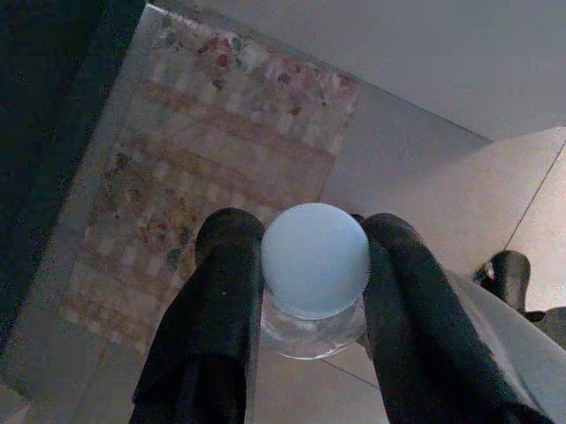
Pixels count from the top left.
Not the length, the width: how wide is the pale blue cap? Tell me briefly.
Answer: Maybe 1.0 in.
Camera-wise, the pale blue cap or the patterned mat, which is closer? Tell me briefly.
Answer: The pale blue cap, by the look of it.
